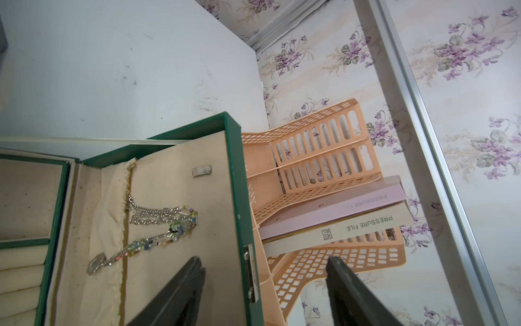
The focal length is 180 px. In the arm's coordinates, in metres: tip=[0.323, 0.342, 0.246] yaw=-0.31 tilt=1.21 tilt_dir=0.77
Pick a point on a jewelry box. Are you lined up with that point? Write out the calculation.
Jewelry box: pixel (231, 169)
Where the gripper would land if it went straight down: (155, 266)
Error right in the picture ≈ -0.002 m
Error up in the picture ≈ 0.061 m
Picture right, in the arm's axes = (cos(yaw), sin(yaw)) = (cos(-0.31), sin(-0.31)) = (0.952, -0.305)
Picture up, in the arm's axes = (-sin(yaw), cos(yaw)) = (0.305, 0.952)
Move = error right · picture right + error up · picture up = -0.002 · (0.952, -0.305) + 0.061 · (0.305, 0.952) = (0.017, 0.059) m
Goal = tip + move = (0.323, 0.342) + (0.017, 0.059) = (0.340, 0.401) m
Length of the move = √(0.017² + 0.059²) = 0.061 m
Lined up (within 0.02 m)? 0.061 ≥ 0.02, so no
